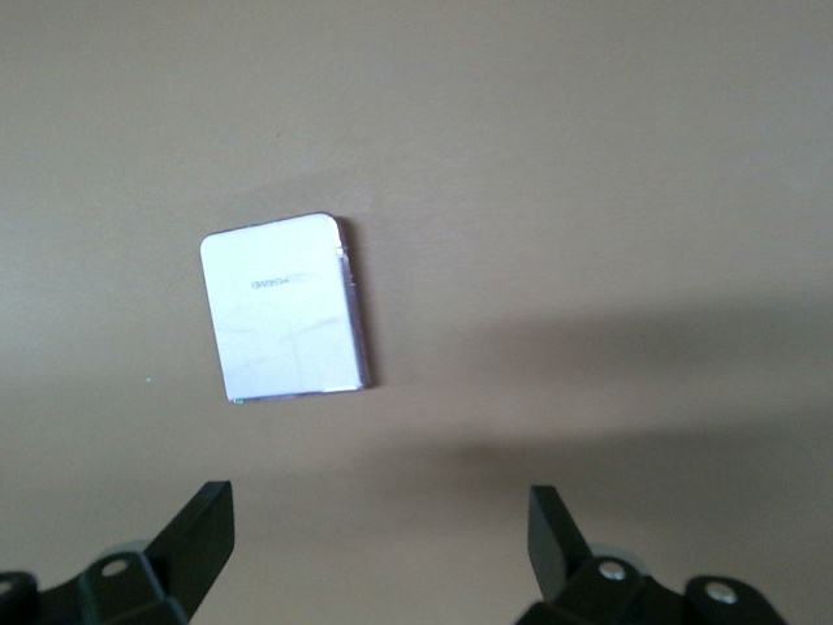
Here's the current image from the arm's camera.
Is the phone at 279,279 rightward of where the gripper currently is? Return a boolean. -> False
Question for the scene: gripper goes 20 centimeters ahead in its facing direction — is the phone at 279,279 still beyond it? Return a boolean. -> False
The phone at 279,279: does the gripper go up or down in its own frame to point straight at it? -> Up
